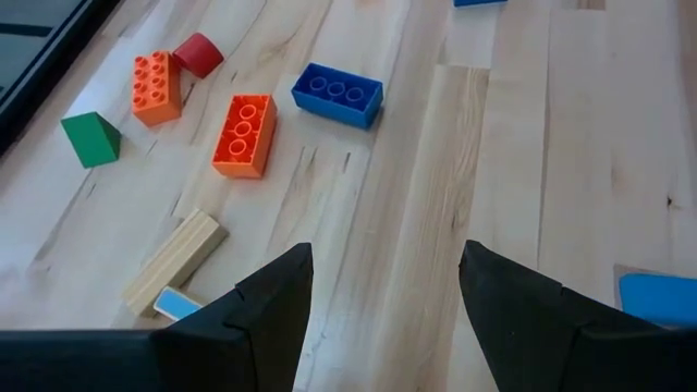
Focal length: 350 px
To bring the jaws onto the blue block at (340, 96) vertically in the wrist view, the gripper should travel 37 millimeters up.
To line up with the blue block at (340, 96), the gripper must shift left.
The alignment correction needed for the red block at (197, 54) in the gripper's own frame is 149 millimeters left and 70 millimeters up.
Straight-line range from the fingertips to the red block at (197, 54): 293 millimeters.
